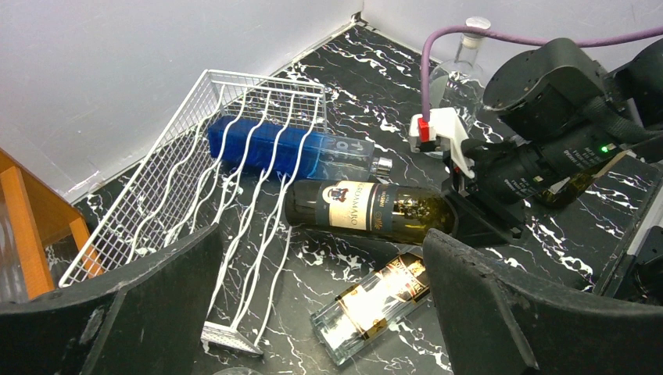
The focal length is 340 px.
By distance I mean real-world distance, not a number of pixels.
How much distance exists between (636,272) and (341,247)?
1.391ft

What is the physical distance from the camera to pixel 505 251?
0.513 meters

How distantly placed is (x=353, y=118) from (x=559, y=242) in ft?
1.362

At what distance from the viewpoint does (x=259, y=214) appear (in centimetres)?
56.3

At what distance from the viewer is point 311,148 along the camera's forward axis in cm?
53.8

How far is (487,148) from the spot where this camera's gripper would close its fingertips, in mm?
266

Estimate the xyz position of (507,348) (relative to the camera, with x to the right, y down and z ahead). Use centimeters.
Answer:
(4.4, 3.8, 8.0)

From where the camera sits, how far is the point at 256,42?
719 millimetres

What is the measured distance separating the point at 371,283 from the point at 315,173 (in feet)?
0.737

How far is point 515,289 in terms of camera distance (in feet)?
0.257

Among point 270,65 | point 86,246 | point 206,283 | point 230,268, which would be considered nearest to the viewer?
point 206,283

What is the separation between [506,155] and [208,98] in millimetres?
577

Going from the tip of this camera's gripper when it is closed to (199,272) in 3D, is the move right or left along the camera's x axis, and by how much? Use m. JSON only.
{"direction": "left", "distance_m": 0.044}

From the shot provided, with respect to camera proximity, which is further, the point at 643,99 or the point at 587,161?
the point at 587,161

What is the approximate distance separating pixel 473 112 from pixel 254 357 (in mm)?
492

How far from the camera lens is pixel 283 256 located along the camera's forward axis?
0.520m

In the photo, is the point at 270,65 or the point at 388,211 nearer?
the point at 388,211

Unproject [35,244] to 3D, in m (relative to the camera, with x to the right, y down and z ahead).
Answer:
(-0.318, 0.059, 0.366)

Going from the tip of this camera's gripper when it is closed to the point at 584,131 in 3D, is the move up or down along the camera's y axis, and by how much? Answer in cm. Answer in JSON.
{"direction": "up", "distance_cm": 6.6}

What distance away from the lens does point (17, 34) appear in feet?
1.446

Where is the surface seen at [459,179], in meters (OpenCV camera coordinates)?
(0.140, -0.012, 0.352)

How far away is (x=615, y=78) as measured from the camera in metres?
0.275

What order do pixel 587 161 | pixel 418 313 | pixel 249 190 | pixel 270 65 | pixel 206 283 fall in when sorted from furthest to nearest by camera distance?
pixel 270 65, pixel 249 190, pixel 418 313, pixel 587 161, pixel 206 283

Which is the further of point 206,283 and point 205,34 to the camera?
point 205,34

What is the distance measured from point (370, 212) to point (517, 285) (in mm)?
348

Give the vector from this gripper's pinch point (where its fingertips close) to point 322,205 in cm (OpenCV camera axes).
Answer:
(-0.1, 0.1, 29.8)

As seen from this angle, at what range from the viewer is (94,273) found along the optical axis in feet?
1.630
